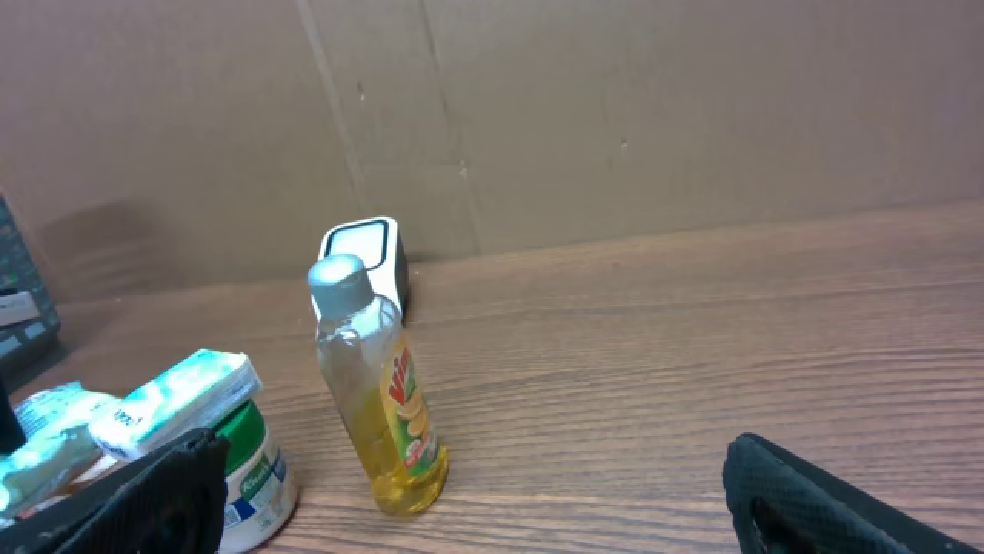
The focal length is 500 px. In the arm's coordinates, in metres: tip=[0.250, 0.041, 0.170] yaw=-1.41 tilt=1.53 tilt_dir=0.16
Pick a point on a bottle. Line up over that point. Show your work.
Bottle: at (363, 351)
Going straight down, the gripper lands: below the image
Gap right in the image ≈ -0.080 m
Gap up in the image ≈ 0.147 m
Image right, in the arm's axes = (cos(yaw), sin(yaw)) = (cos(-1.41), sin(-1.41)) = (0.160, -0.987)
Image up, in the arm's axes = (-sin(yaw), cos(yaw)) = (0.987, 0.160)
Move = gap right · image right + gap up · image up = -0.080 · (0.160, -0.987) + 0.147 · (0.987, 0.160) = (0.132, 0.102) m
Goal = tip + move = (0.250, 0.041) + (0.132, 0.102) = (0.382, 0.143) m
Length of the move = √(0.132² + 0.102²) = 0.167 m
Lined up already (within 0.02 m)? 0.167 ≥ 0.02, so no
